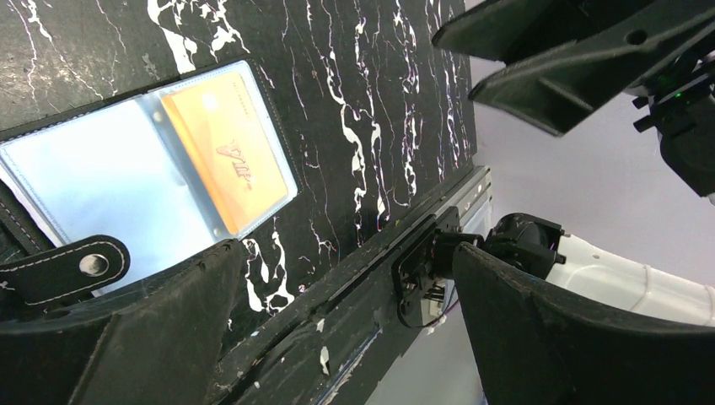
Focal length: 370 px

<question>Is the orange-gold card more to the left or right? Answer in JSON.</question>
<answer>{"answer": "left"}</answer>
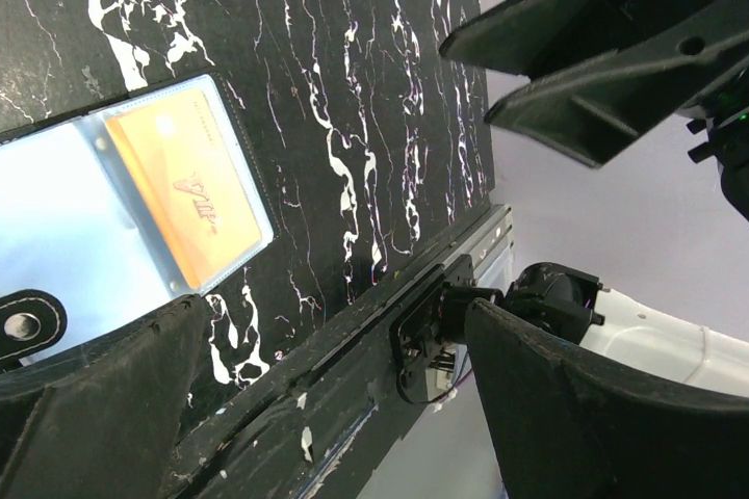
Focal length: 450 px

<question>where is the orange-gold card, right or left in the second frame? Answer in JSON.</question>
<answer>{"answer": "left"}</answer>
